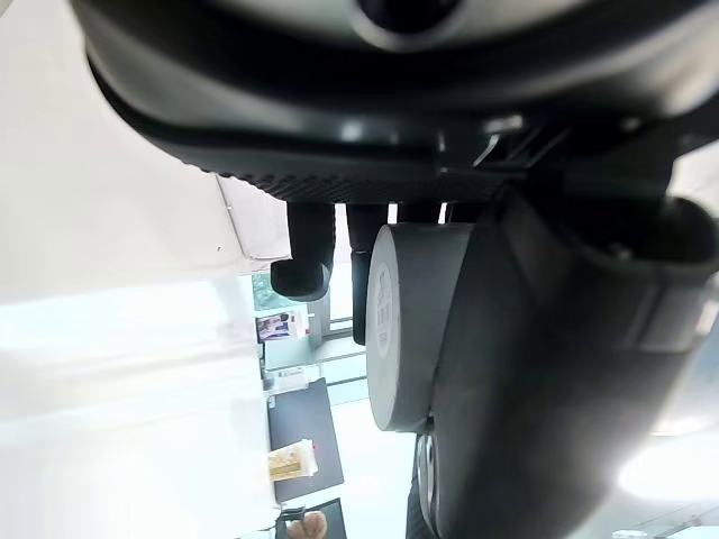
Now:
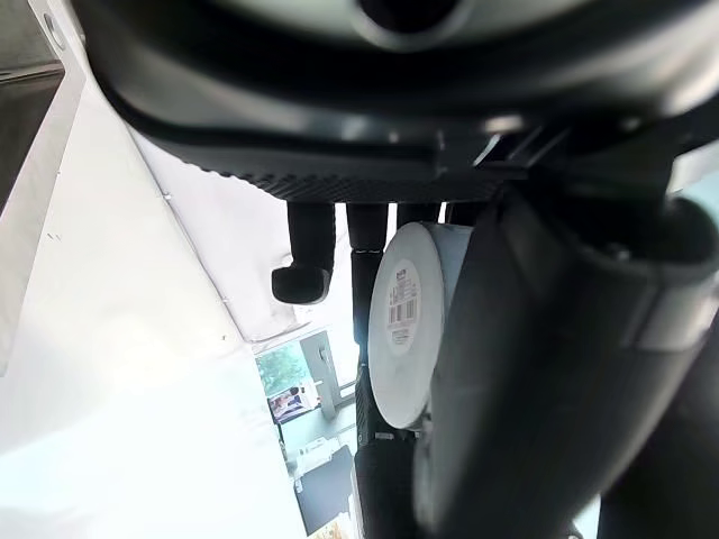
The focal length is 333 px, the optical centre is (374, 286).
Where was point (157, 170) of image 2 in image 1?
hidden
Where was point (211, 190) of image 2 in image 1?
hidden
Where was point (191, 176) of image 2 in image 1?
hidden
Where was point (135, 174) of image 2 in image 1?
hidden
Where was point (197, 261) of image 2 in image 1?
hidden
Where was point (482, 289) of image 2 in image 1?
on the gripper
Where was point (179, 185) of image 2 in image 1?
hidden
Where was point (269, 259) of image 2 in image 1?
hidden
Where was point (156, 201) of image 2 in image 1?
hidden
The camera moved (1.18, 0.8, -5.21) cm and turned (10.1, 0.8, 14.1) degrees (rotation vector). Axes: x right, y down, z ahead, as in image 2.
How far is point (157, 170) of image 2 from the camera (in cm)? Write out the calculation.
Same point in image 1: hidden, so can't triangulate
Depth by eye: about 51.0 cm
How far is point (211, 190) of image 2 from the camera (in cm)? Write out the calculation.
Same point in image 1: hidden, so can't triangulate
Depth by eye: about 57.1 cm
